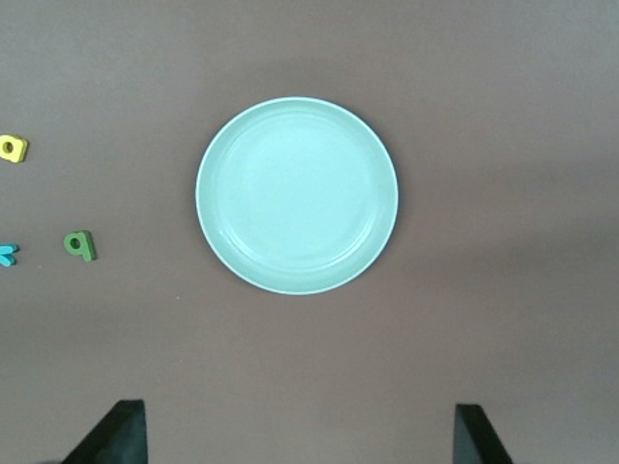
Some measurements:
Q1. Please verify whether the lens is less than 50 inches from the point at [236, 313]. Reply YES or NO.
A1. YES

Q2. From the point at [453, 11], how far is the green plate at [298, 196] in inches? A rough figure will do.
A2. The actual distance between the point at [453, 11] and the green plate at [298, 196] is close to 9 inches.

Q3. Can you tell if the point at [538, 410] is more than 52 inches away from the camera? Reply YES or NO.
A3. NO

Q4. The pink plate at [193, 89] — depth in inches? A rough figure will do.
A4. There isn't a pink plate in this view.

